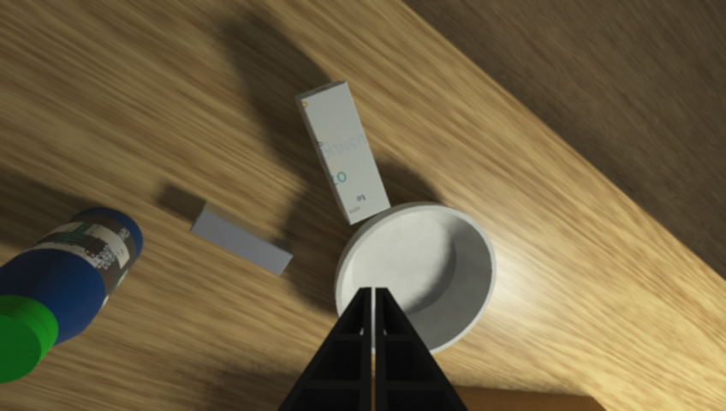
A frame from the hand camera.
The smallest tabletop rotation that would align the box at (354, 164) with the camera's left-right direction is 70 deg.
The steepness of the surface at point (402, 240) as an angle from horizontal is 0 deg.
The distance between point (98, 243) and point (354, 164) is 13.9 cm.
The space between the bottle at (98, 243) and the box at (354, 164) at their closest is 12.1 cm.
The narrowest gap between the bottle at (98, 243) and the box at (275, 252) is 3.2 cm.
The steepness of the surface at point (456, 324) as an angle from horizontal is 82 deg.
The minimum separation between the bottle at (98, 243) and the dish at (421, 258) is 12.2 cm.
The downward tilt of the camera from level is 68 deg.
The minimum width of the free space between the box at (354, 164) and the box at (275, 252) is 4.3 cm.
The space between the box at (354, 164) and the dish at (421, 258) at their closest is 0.8 cm.
